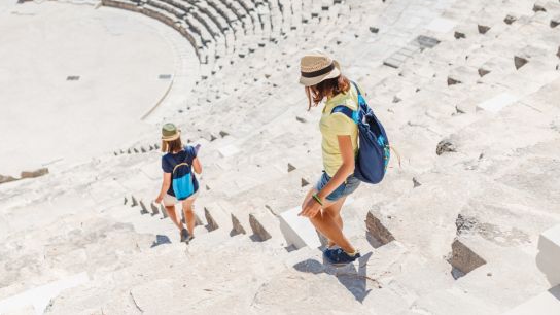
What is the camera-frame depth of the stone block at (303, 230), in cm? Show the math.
Edge pixels: (294, 206), (315, 248)
True size across the line of sight ≈ 33.5 cm
Size in the image = √((315 - 294)² + (248 - 206)²) = 47 px
Focal length ≈ 640 px
Distance from the camera = focal length × true size / size in the image = 640 × 33.5 / 47 = 456.2 cm
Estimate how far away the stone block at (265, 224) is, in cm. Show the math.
Edge pixels: (249, 224), (279, 225)
True size across the line of sight ≈ 23.3 cm
Size in the image = √((279 - 249)² + (225 - 224)²) = 30 px
Distance from the camera = focal length × true size / size in the image = 640 × 23.3 / 30 = 497.1 cm
